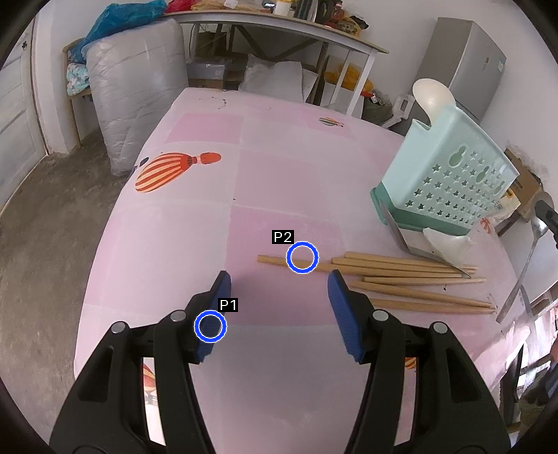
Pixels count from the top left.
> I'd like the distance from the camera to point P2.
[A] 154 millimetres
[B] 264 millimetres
[A]
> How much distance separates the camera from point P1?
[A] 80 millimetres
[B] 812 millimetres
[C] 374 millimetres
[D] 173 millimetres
[A]
